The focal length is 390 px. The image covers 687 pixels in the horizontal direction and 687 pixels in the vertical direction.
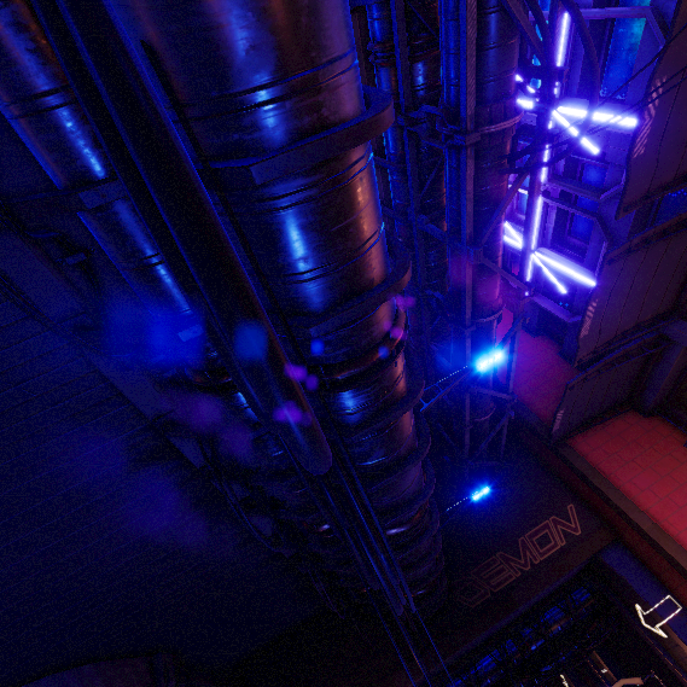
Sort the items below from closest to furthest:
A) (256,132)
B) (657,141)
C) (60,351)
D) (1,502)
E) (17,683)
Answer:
(256,132), (60,351), (1,502), (657,141), (17,683)

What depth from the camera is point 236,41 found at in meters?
2.44

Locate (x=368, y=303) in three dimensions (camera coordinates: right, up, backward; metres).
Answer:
(0.26, 0.39, -3.86)

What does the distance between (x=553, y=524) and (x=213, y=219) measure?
58.9 feet

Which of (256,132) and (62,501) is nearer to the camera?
(256,132)

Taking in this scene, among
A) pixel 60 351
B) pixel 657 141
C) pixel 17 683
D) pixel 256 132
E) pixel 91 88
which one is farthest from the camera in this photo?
pixel 17 683

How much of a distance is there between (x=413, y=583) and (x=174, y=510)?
22.8 feet

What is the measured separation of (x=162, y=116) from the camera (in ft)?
5.13

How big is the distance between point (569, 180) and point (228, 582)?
1711 cm

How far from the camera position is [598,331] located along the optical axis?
1130 cm

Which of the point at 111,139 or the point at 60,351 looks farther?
the point at 60,351

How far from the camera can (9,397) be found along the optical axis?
5.23m

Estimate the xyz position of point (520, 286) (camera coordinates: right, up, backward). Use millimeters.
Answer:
(4839, 1531, -10383)

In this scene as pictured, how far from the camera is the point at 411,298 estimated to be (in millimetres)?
13938

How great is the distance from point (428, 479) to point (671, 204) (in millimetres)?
11968

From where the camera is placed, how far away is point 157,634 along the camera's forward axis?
10433 millimetres

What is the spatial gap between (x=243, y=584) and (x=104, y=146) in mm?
11801

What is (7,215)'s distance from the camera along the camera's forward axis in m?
3.17

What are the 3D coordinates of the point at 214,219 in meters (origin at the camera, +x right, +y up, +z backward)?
(-0.52, 0.50, -1.58)

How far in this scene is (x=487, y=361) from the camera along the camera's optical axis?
9.93 meters

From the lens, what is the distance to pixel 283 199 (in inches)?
123

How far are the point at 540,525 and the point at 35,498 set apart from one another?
16.4 m

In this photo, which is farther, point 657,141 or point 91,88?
point 657,141
